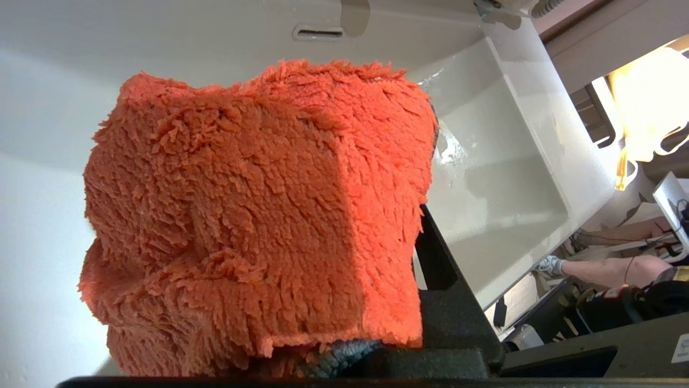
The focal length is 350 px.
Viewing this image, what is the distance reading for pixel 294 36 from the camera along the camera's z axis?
0.370m

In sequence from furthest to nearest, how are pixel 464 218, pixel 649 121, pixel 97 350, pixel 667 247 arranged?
pixel 667 247 > pixel 649 121 > pixel 464 218 > pixel 97 350

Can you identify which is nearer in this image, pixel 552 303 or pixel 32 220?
pixel 32 220

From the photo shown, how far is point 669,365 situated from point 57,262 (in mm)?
399

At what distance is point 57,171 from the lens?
0.257 m

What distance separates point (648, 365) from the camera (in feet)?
0.758

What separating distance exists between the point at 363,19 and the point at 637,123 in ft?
3.054

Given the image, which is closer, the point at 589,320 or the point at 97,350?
the point at 97,350

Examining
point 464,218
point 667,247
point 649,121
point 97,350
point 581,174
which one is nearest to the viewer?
point 97,350

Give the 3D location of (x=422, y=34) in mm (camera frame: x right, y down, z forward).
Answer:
(104, -221, 468)

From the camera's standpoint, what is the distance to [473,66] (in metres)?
0.529

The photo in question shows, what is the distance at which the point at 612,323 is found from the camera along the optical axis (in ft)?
1.617

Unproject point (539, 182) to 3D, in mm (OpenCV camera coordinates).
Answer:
(282, -24, 506)

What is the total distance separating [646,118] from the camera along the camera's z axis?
912 millimetres

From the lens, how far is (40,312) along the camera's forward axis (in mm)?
204

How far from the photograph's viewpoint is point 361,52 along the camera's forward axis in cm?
43.4

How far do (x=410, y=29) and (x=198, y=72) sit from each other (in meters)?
0.268

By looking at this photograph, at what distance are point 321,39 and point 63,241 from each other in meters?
0.307

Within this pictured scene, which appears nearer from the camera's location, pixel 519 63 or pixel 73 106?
pixel 73 106

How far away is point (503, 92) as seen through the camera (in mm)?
515

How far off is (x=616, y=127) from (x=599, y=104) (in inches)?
3.09

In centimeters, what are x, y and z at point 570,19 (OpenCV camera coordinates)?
(60.6, -48.1, 92.8)

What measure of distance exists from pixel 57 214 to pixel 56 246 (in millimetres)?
25
